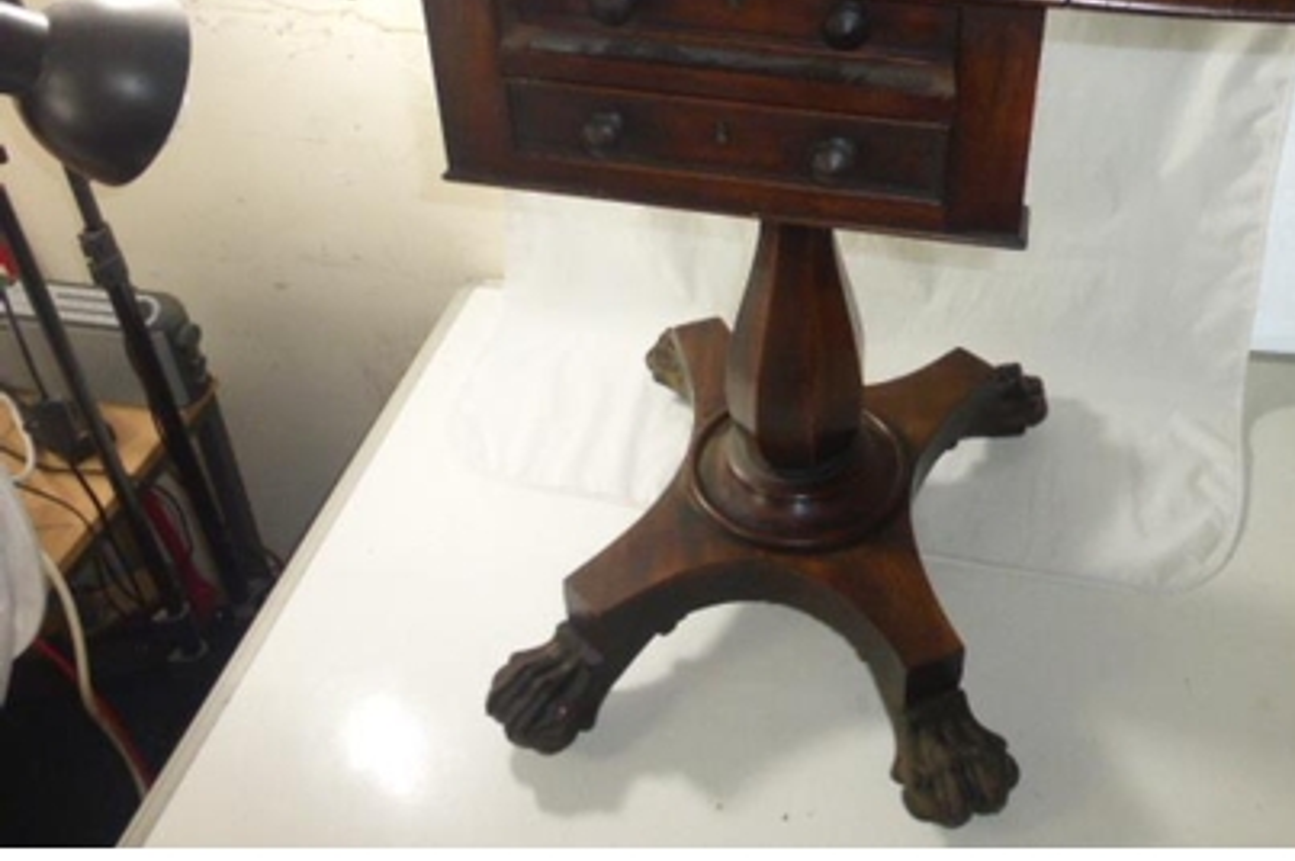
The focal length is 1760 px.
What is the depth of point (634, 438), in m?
1.65
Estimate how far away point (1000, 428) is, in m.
1.63
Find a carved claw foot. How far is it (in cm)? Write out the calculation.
Pixel: (952, 763)
Opposite edges: (920, 701), (981, 814)
Size in the image = sqrt((981 - 920)**2 + (814 - 701)**2) = 128 px
Physical size ~ 9.5 cm
Depth = focal length * physical size / size in the image = 1760 * 9.5 / 128 = 130.6 cm
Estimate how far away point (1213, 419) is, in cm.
165.9
